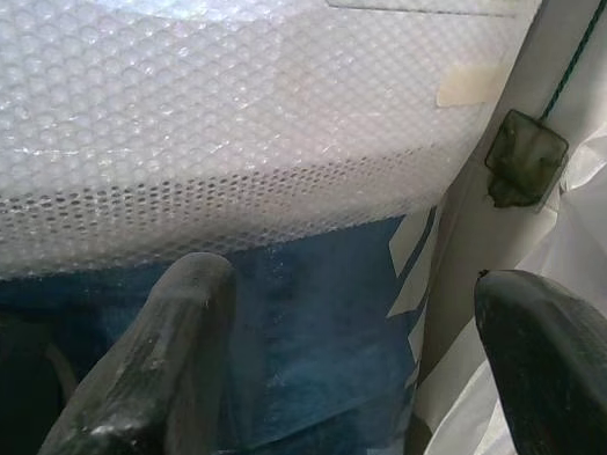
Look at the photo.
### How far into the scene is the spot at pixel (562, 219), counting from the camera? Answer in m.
0.403 meters or so.

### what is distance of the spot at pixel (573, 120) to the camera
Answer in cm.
Looks like 45.8 centimeters.

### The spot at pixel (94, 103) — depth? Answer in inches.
9.7 inches or so.

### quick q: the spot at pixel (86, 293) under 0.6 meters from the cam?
yes

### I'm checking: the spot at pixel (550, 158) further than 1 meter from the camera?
no

